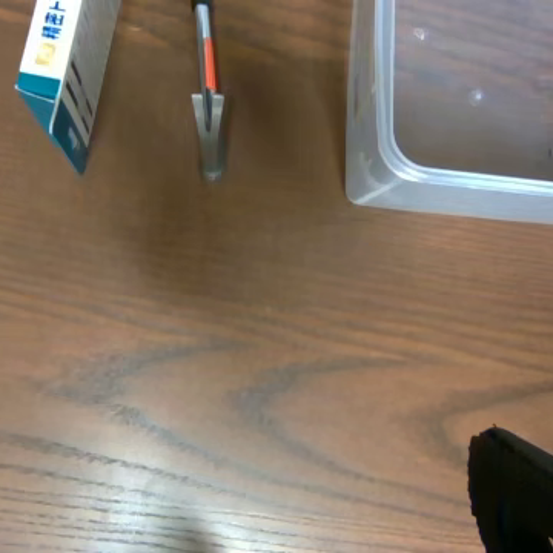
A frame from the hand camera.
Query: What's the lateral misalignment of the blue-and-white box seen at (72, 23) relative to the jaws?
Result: 7 cm to the left
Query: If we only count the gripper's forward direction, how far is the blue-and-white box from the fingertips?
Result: around 20 cm
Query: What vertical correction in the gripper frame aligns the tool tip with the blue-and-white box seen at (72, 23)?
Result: 8 cm up
